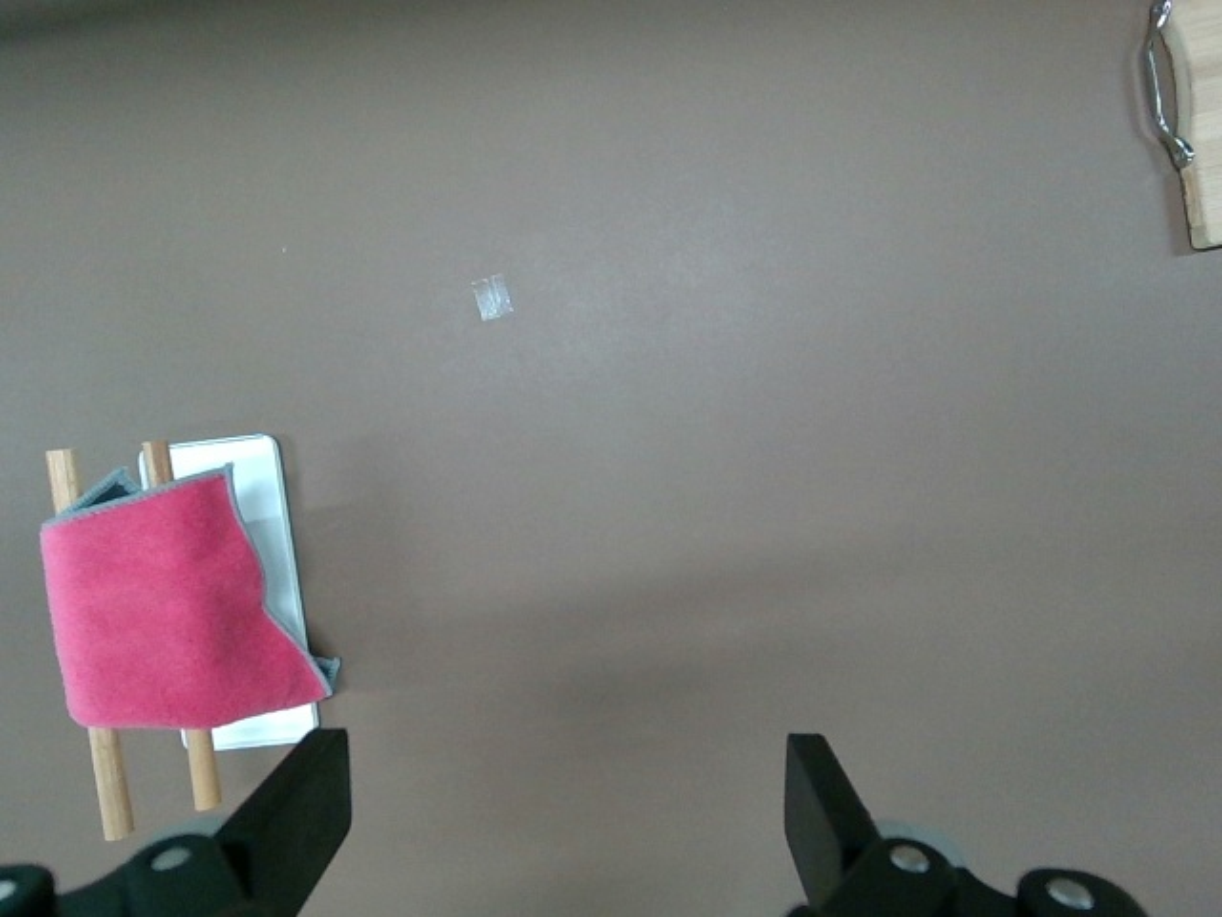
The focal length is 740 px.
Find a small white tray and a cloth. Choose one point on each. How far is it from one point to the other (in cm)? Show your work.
Small white tray: pixel (252, 457), depth ≈ 56.4 cm
Cloth: pixel (167, 639), depth ≈ 46.4 cm
Gap across the image ≈ 11.6 cm
Depth gap = 56.4 − 46.4 = 10.0 cm
Distance = √(gap across the image² + depth gap²) = √(11.6² + 10.0²) = 15.3 cm
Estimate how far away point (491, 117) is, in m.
0.54
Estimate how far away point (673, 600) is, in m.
0.56
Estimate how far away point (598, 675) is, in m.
0.57
